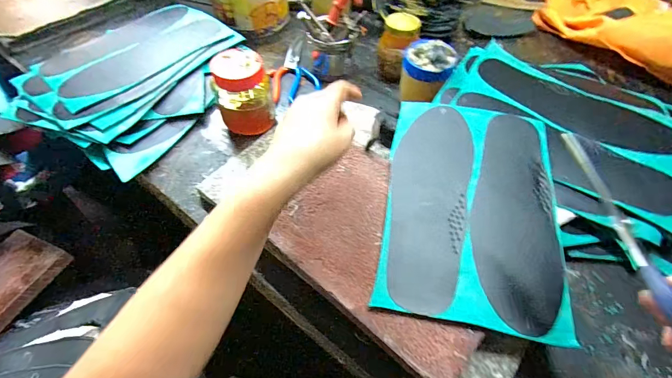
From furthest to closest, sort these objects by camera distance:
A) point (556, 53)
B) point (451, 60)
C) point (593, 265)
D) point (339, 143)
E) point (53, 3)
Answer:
point (53, 3) → point (556, 53) → point (451, 60) → point (593, 265) → point (339, 143)

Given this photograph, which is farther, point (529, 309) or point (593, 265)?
point (593, 265)

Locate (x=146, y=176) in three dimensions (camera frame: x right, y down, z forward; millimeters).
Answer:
(-266, -17, 481)

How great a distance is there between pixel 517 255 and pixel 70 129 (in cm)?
59.3

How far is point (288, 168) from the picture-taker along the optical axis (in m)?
0.289

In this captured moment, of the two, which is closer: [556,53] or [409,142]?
[409,142]

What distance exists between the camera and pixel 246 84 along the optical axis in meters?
0.457

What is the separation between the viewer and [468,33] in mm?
698

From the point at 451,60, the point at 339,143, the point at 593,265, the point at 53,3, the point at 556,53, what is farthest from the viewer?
the point at 53,3

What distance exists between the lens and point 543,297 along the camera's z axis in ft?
1.097

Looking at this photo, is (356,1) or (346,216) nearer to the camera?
(346,216)

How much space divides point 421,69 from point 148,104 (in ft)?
1.350

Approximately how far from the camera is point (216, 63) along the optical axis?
0.457 m

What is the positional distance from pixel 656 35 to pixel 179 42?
31.82 inches

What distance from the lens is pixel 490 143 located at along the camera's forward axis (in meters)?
0.438

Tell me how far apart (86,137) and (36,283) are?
0.775 ft

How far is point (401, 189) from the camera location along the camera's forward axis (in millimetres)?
403

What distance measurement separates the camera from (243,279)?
11.58 inches

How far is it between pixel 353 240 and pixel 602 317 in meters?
0.273

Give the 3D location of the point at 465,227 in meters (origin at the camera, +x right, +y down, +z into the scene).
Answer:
(0.142, 0.042, 0.376)

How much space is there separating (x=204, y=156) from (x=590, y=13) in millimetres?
825

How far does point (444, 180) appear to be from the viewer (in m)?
0.412

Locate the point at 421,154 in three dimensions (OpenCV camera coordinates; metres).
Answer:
(0.107, -0.044, 0.430)
